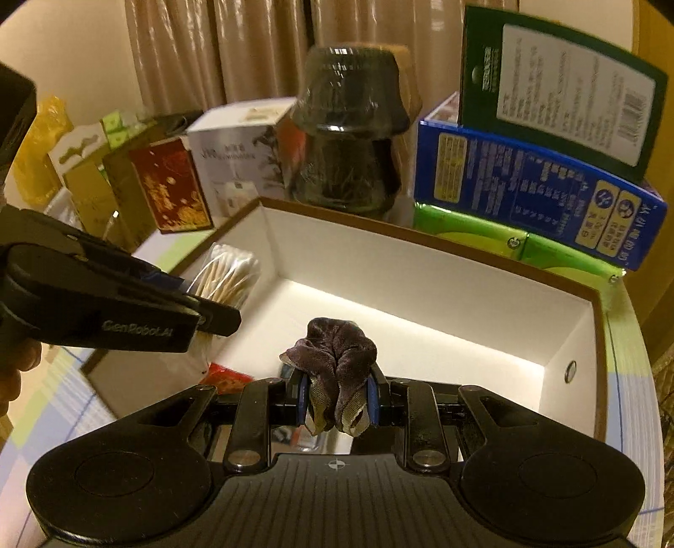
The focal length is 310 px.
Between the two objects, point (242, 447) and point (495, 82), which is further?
point (495, 82)

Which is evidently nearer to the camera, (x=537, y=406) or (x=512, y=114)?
(x=512, y=114)

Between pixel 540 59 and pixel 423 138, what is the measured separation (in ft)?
0.471

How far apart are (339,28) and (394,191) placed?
41.81 inches

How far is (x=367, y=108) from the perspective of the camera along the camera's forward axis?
248 millimetres

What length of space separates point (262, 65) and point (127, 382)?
1.346 meters

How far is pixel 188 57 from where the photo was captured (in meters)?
1.024

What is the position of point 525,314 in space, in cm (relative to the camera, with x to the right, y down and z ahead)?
(17.0, 2.2, 24.3)

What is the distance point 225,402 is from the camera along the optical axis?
8.4cm

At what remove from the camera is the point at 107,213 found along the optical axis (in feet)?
2.761

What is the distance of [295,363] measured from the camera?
0.120 metres

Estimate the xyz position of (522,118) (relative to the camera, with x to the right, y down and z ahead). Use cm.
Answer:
(16.6, -15.2, 21.1)

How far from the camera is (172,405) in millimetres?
75

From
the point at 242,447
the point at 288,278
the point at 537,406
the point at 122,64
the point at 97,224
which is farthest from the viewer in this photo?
the point at 122,64

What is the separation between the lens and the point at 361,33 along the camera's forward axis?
2.982 ft

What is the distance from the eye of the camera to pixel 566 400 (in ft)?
0.621

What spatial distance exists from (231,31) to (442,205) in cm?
127.0

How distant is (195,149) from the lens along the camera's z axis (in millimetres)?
349

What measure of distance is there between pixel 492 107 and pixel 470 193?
93 mm

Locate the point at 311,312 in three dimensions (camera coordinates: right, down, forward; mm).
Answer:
(-26, 25, 348)

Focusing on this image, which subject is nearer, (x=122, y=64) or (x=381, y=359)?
(x=381, y=359)

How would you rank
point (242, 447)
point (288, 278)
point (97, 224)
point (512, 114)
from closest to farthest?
point (242, 447), point (512, 114), point (288, 278), point (97, 224)

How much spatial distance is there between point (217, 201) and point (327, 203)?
17.4cm
